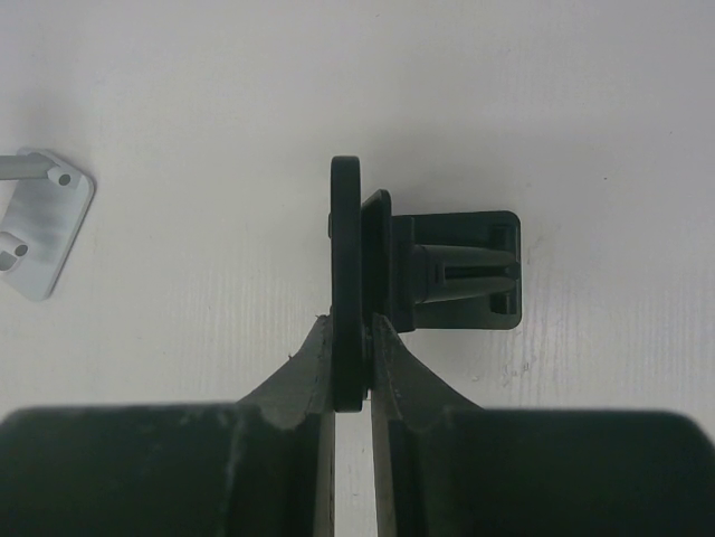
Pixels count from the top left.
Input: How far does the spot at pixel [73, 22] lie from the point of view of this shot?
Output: Roughly 33.9 centimetres.
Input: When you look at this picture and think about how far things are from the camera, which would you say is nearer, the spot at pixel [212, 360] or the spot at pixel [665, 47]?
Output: That would be the spot at pixel [665, 47].
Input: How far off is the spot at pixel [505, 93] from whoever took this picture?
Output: About 26.3 centimetres.
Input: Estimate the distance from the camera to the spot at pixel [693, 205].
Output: Depth: 23.9 centimetres.
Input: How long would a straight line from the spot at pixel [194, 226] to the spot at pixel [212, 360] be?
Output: Roughly 9.8 centimetres in a straight line.
